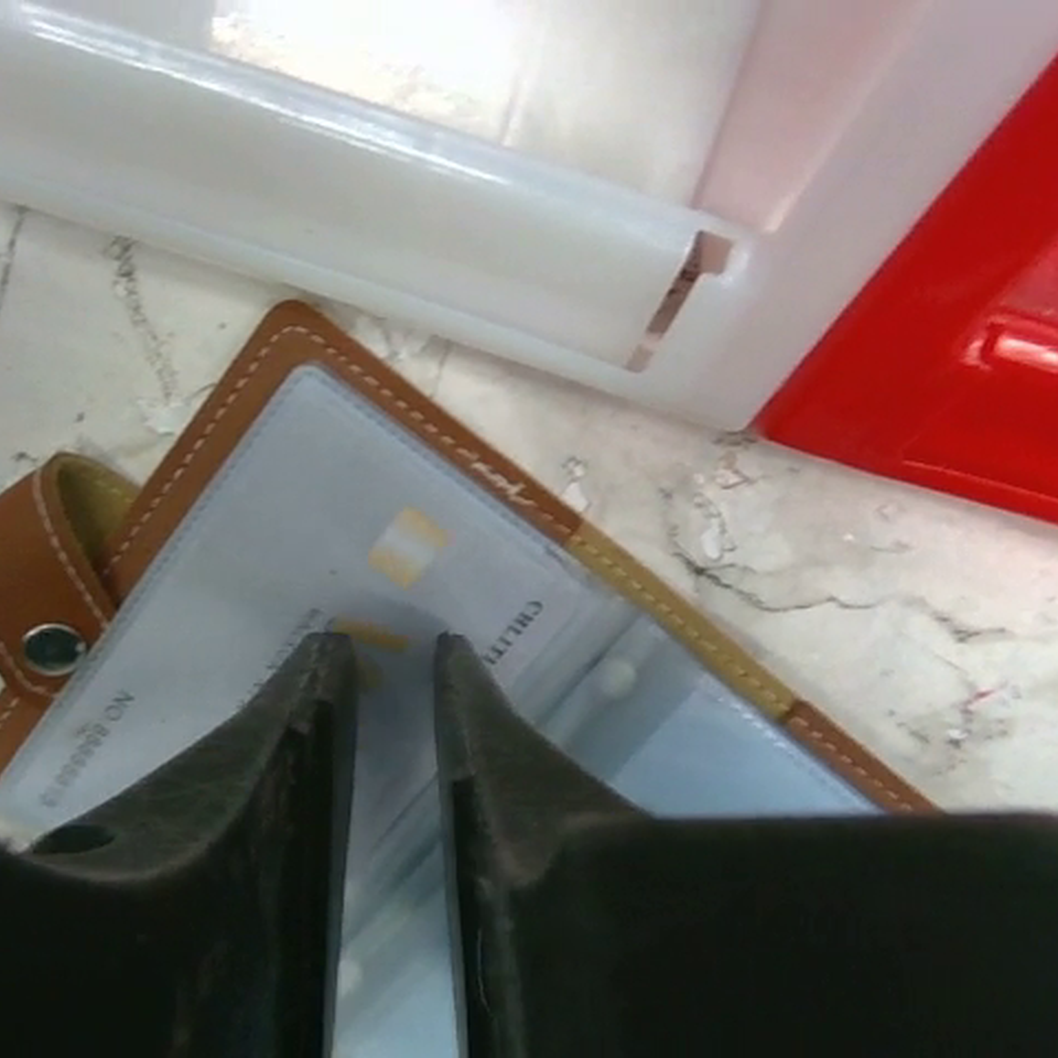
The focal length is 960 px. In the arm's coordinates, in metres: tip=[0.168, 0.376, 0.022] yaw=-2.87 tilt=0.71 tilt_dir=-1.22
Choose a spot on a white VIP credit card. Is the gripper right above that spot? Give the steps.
White VIP credit card: pixel (340, 534)
Where the gripper would land: (395, 649)
Error right in the picture ≈ -0.008 m
Error up in the picture ≈ 0.018 m
Picture right, in the arm's axes = (cos(yaw), sin(yaw)) = (cos(-2.87), sin(-2.87)) = (-0.963, -0.268)
Picture up, in the arm's axes = (-sin(yaw), cos(yaw)) = (0.268, -0.963)
Move = error right × picture right + error up × picture up = -0.008 × (-0.963, -0.268) + 0.018 × (0.268, -0.963) = (0.013, -0.015) m
Target = tip + move = (0.168, 0.376) + (0.013, -0.015) = (0.181, 0.361) m
Length of the move = √(0.013² + (-0.015)²) = 0.01985 m
Lined up (within 0.02 m)? 0.01985 < 0.02, so yes
